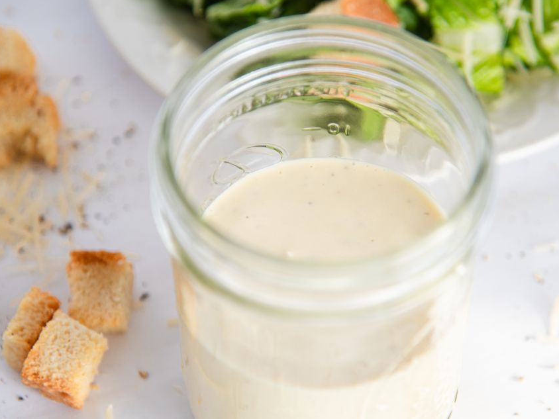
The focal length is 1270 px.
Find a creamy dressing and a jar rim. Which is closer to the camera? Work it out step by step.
Creamy dressing: pixel (324, 211), depth ~ 30.3 cm
Jar rim: pixel (319, 268), depth ~ 25.9 cm
Comparison: 25.9 < 30.3
Closer to the camera: jar rim
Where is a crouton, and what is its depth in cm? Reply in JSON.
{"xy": [64, 361], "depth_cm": 33.3}
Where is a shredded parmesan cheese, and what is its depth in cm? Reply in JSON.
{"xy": [556, 316], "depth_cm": 36.5}
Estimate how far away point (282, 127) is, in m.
0.33
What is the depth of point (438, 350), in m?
0.30
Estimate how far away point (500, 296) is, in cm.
37.1
